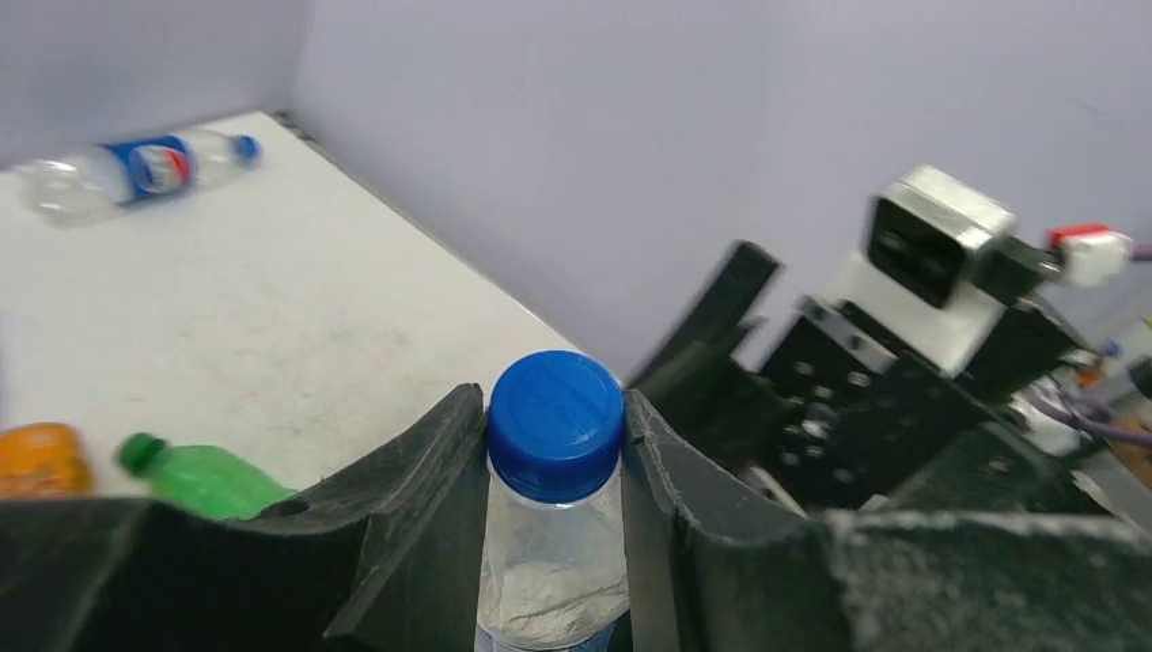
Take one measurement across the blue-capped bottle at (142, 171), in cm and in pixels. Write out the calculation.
Actual size ≈ 5.7 cm
Edge pixels: (134, 140), (149, 198)
Apparent size = √((149 - 134)² + (198 - 140)²) = 60 px
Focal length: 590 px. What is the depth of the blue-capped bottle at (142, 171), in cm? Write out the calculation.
Depth = focal length · actual size / apparent size = 590 · 5.7 / 60 = 56.0 cm
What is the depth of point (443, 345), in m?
0.69
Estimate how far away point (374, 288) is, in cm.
69.8
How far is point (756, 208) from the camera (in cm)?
69.5
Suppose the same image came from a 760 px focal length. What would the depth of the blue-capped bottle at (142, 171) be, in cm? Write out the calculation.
Depth = focal length · actual size / apparent size = 760 · 5.7 / 60 = 72.2 cm
